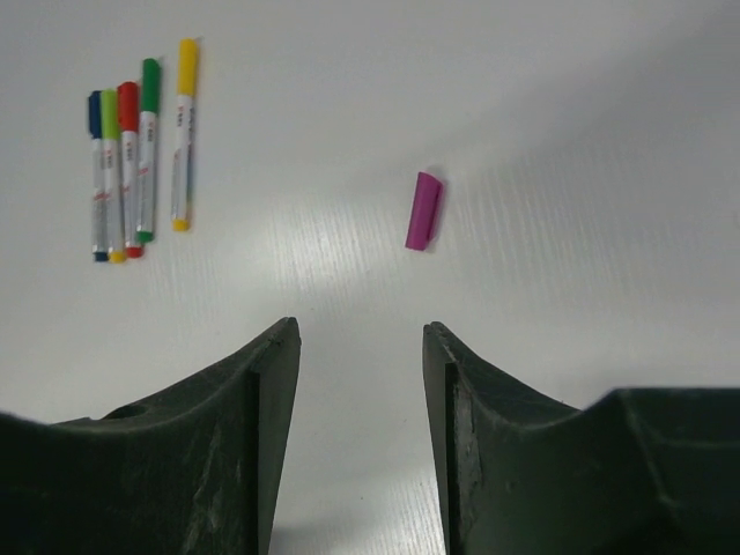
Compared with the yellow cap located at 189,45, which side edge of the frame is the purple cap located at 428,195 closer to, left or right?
right
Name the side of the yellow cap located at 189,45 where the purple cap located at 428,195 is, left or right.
right
